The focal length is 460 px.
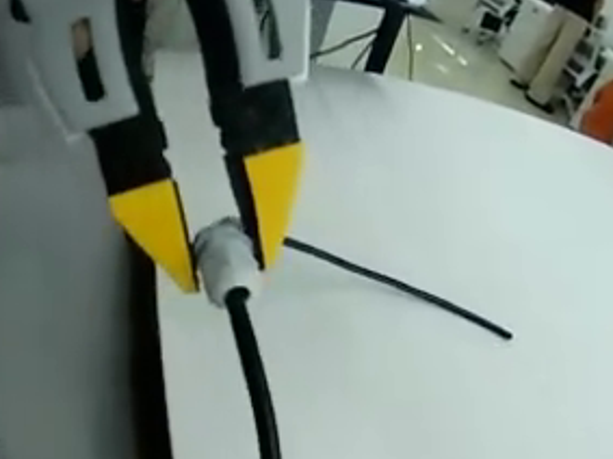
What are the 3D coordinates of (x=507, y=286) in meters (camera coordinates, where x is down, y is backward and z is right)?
(0.048, -0.408, 0.195)

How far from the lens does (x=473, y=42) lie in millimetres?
4107

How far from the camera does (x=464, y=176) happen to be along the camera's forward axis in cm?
52.9

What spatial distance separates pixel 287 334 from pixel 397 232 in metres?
0.162

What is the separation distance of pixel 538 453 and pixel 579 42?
3.728m

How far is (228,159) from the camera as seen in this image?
152mm

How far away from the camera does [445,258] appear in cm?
40.6

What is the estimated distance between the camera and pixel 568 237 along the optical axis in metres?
0.521

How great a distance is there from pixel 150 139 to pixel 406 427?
24.0 cm

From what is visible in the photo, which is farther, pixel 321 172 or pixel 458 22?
pixel 458 22

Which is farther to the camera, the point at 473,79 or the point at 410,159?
the point at 473,79

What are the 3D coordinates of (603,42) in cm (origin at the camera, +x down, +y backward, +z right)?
(-172.1, -302.6, 246.4)

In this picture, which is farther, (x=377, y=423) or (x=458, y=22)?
(x=458, y=22)

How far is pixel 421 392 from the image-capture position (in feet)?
0.975

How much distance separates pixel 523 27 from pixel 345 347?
4.071 metres

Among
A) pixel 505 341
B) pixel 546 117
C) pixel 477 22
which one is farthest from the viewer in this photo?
pixel 477 22

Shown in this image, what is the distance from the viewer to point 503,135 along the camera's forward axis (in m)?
0.671

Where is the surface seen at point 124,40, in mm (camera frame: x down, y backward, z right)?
(-57, -117, -50)

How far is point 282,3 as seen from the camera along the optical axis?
13.0 cm

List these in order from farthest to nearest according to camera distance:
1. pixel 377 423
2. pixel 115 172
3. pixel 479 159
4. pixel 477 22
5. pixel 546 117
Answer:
pixel 477 22 → pixel 546 117 → pixel 479 159 → pixel 377 423 → pixel 115 172

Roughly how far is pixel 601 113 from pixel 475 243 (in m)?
2.093

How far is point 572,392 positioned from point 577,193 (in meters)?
0.399

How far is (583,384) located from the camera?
35.2 centimetres
